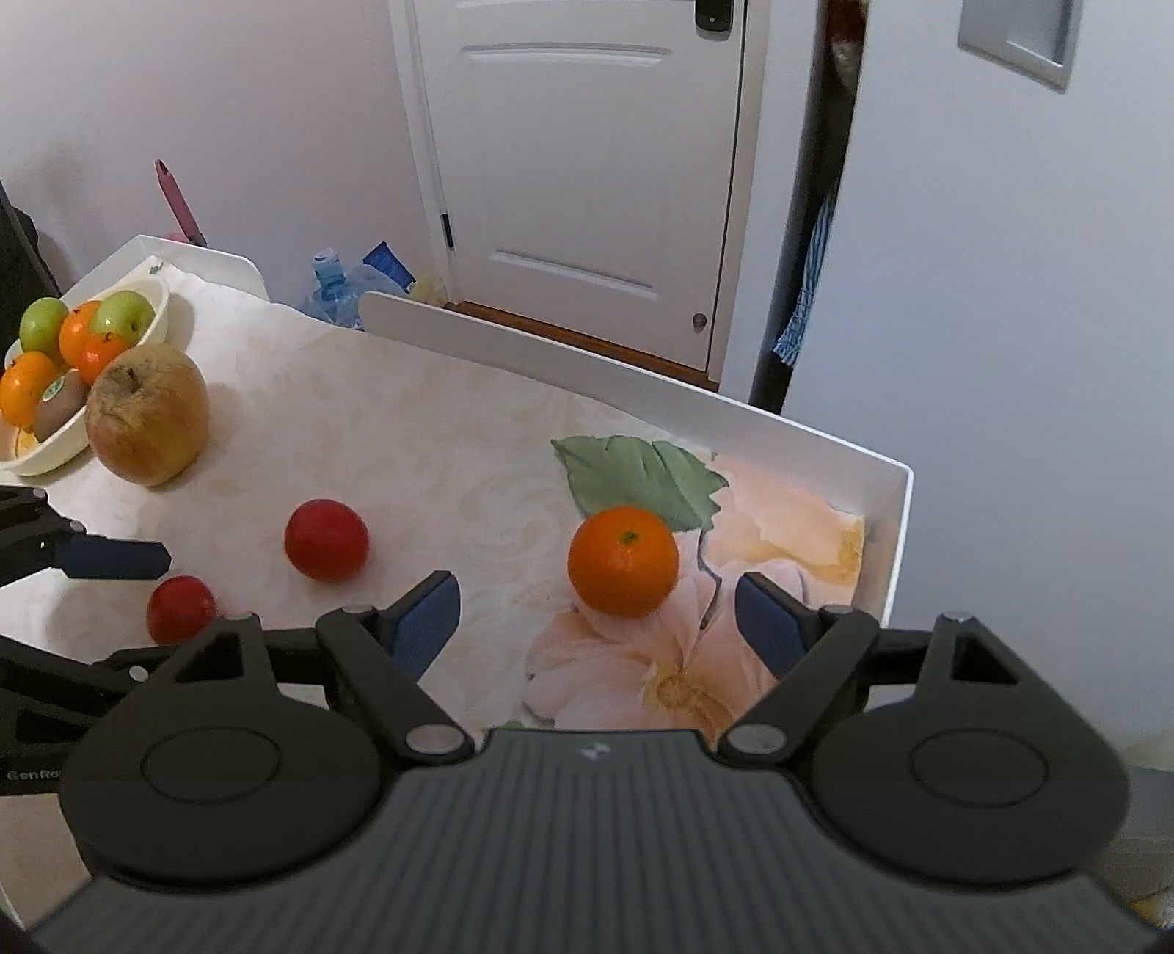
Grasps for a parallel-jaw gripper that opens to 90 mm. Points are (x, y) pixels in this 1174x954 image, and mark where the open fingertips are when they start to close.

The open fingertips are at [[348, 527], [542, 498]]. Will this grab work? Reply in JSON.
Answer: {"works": false, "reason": "finger_hits_object"}

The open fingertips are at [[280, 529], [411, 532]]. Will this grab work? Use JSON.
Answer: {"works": true}

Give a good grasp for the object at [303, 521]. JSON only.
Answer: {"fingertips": [[252, 559], [429, 545]]}

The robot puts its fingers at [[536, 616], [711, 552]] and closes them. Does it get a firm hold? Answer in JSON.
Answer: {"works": true}

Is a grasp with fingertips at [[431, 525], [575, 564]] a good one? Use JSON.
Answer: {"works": false, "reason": "finger_hits_object"}

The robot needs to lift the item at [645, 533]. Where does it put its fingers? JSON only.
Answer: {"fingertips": [[541, 570], [705, 577]]}

